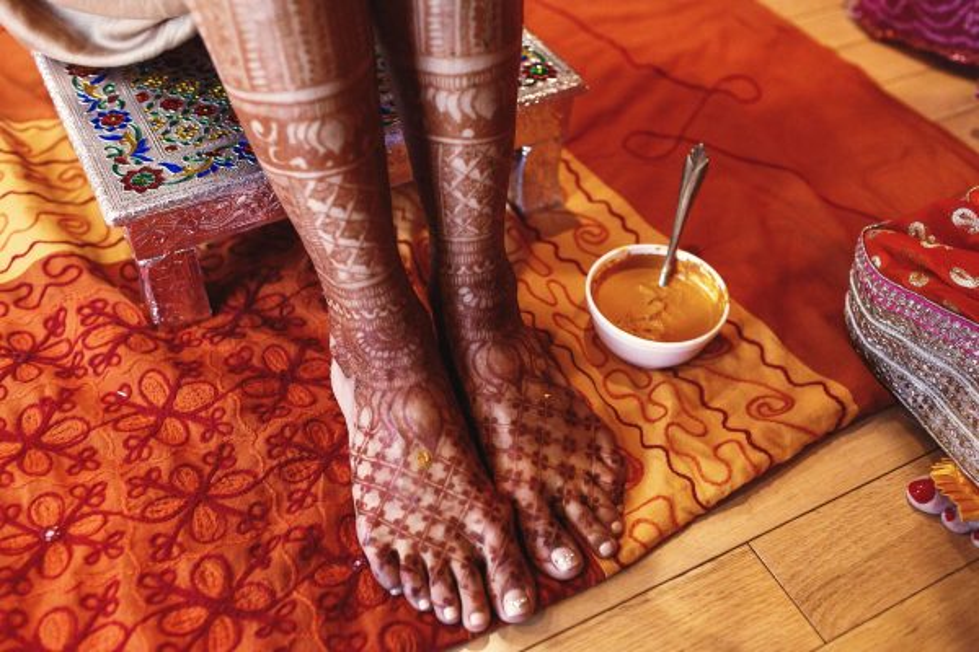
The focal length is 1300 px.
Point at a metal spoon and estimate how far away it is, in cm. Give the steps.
Position in the image: (684, 206)
Edges: (661, 286), (702, 144)
Apparent size = √((702 - 661)² + (286 - 144)²) = 148 px
Actual size ≈ 10.6 cm
Distance = focal length · actual size / apparent size = 1300 · 10.6 / 148 = 93.1 cm
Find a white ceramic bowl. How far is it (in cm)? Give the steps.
Position in the image: (643, 344)
Edges: (584, 282), (707, 343)
Apparent size = √((707 - 584)² + (343 - 282)²) = 137 px
Actual size ≈ 10.4 cm
Distance = focal length · actual size / apparent size = 1300 · 10.4 / 137 = 98.7 cm
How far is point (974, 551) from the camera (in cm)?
92.9
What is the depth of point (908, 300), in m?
0.940
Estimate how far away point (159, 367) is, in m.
0.999
